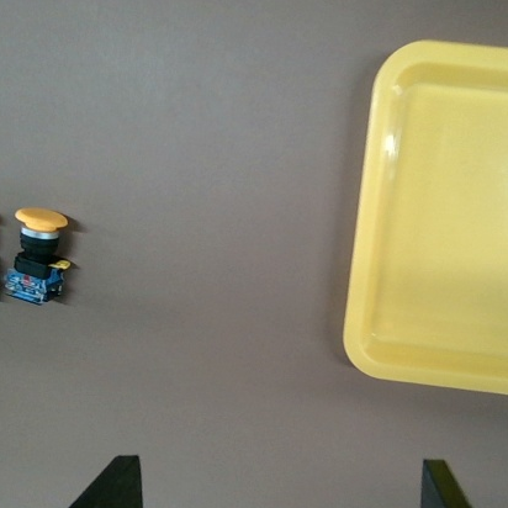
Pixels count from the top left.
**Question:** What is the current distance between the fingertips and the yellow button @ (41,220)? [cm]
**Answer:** It measures 34.2 centimeters.

